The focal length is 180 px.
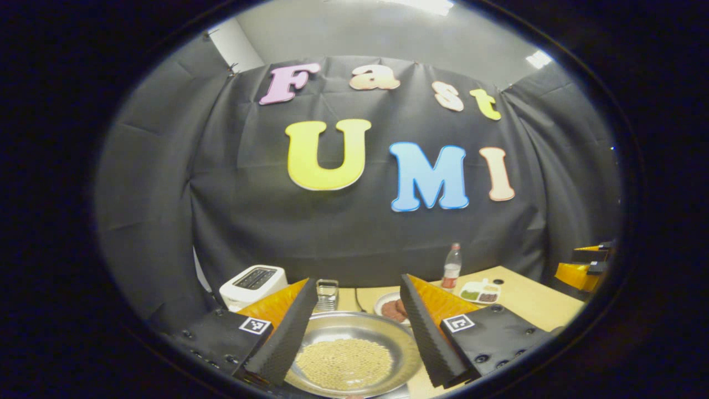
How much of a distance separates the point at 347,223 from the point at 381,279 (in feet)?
1.03

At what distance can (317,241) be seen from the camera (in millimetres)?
670

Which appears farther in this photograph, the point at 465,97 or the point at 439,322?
the point at 465,97

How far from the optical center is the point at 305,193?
0.66m

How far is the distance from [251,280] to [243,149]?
1.975 feet

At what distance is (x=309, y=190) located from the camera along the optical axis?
65.6cm

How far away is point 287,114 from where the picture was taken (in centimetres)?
66.6

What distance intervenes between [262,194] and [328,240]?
0.34m

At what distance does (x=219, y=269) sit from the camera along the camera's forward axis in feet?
2.06

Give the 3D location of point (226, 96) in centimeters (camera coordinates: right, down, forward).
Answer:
(-74.7, -70.8, 63.8)

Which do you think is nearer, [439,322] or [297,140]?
[439,322]

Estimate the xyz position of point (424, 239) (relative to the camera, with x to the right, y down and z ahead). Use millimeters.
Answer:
(295, 173, 682)

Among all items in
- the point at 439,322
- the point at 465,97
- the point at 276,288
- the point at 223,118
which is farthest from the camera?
the point at 465,97

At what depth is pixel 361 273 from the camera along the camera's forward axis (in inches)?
26.72

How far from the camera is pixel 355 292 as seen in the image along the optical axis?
0.63 m

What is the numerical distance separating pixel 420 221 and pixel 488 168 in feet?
1.67

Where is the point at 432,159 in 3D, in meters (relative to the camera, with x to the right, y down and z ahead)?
(0.346, -0.214, 0.698)

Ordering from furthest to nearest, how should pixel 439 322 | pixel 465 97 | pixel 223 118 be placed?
pixel 465 97, pixel 223 118, pixel 439 322

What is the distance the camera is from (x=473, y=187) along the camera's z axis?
0.69m

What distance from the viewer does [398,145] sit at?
680 millimetres

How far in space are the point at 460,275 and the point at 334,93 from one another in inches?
45.05

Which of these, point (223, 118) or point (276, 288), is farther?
point (223, 118)

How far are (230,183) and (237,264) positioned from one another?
41.5 centimetres
